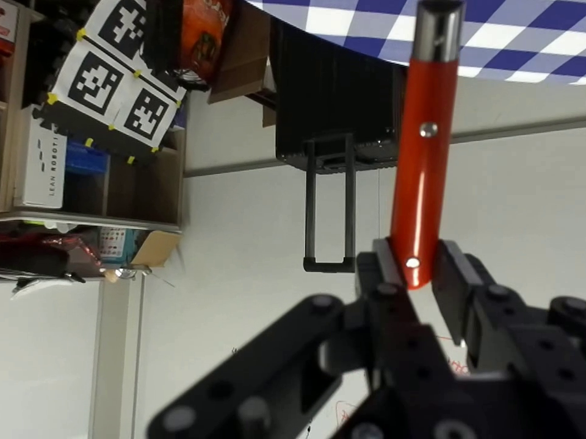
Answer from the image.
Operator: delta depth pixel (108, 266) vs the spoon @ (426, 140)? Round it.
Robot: Depth difference is 168 centimeters.
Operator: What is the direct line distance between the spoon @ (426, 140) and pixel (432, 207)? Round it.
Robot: ~2 centimeters
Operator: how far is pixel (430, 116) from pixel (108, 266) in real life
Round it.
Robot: Somewhere around 186 centimeters.
